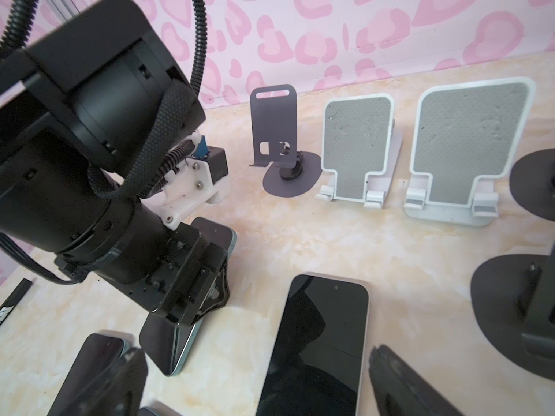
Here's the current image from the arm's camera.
jaws-to-dark phone stand at (274, 129) translation (millimetres; count right and down and forward as positive) = (+20, -49, +237)
the white-edged phone at (319, 342) from gripper fingertips (millimetres) = 128
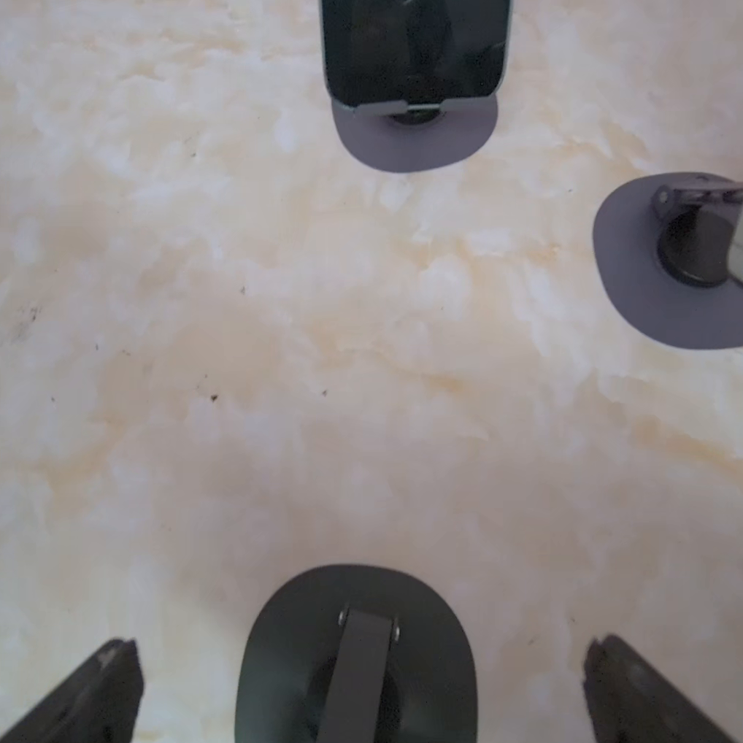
jaws-to-empty dark stand at (356, 693) translation (millimetres; positive means right and down and forward) = (-1, +56, +32)
